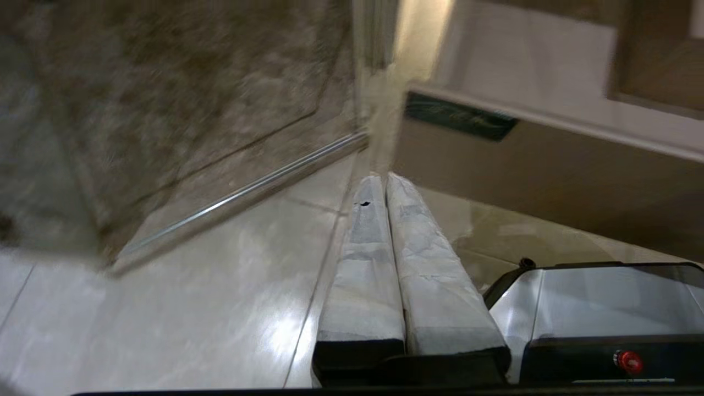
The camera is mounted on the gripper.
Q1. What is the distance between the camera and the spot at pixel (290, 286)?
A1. 66 cm

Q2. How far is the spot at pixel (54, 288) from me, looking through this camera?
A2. 61 cm

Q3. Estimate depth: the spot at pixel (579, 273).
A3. 48 cm

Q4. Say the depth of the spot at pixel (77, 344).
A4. 58 cm

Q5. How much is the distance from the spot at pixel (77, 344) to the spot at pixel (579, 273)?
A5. 77 cm

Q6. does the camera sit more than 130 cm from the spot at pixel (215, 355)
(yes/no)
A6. no

